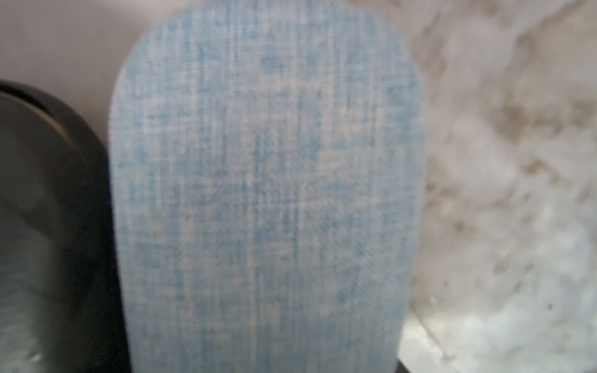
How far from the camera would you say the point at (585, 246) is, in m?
0.104 meters
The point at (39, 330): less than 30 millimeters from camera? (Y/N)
N
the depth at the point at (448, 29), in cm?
7.8 centimeters
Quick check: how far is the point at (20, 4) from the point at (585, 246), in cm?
17.4 centimeters
